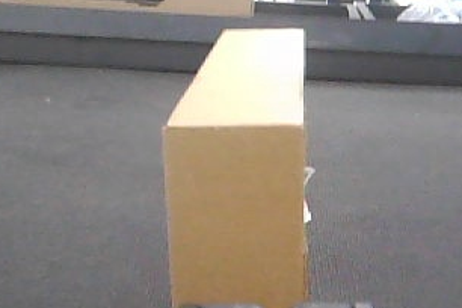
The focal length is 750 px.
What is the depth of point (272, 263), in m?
0.337
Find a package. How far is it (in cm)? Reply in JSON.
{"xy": [237, 174], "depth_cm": 30.0}
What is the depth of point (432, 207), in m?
0.605
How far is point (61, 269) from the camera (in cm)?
47.9
